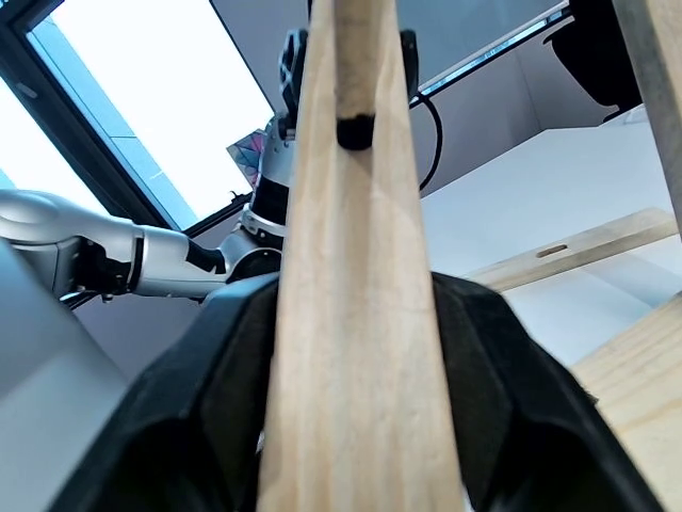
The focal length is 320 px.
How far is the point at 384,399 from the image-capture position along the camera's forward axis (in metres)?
0.07

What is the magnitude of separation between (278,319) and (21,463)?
24.9 centimetres

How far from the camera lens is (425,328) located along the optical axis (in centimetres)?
7.4

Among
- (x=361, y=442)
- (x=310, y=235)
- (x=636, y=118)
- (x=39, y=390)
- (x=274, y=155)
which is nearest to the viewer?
(x=361, y=442)

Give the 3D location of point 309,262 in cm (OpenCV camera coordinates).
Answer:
(-0.9, -0.2, 8.2)

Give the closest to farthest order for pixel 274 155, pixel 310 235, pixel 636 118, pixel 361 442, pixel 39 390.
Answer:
pixel 361 442 → pixel 310 235 → pixel 39 390 → pixel 274 155 → pixel 636 118

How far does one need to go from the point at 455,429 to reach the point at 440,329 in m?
0.02

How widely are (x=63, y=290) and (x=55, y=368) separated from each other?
85 millimetres

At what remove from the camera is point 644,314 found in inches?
10.31

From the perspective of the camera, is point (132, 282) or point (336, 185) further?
point (132, 282)

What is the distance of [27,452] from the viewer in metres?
0.20

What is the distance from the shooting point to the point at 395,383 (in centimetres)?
6.9

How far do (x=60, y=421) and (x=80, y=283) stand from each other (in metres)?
0.13

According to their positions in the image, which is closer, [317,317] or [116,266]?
[317,317]

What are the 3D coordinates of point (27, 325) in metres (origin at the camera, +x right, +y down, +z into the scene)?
(-0.233, 0.039, 0.235)

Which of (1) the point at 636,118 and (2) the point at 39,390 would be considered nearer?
(2) the point at 39,390

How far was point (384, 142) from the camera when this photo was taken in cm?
9.3

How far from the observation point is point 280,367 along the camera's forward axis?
0.07 metres

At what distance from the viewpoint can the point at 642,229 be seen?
339 mm

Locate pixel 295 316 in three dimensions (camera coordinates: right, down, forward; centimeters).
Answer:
(-1.2, 1.0, 7.6)

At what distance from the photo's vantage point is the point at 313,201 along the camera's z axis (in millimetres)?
89

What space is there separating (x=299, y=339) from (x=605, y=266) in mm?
378
